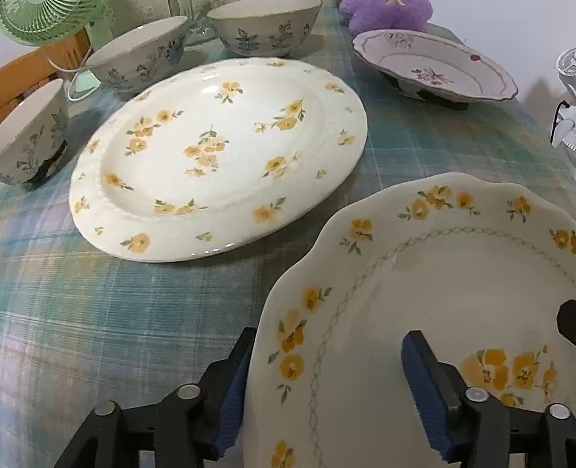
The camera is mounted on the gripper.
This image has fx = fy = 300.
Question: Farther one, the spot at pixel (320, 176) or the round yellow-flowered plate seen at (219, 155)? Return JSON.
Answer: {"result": "round yellow-flowered plate seen at (219, 155)"}

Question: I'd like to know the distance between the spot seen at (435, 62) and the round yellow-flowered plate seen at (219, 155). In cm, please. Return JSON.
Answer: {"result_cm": 28}

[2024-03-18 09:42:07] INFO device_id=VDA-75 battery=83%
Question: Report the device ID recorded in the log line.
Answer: The device ID is VDA-75.

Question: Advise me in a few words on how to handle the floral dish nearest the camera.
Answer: Grip the rim gently; avoid knocking it.

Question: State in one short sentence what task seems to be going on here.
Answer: The gripper seems to be picking up or setting down dishes on a table.

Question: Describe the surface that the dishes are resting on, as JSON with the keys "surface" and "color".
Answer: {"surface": "tabletop with a woven, cloth-like look", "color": "blue-grey"}

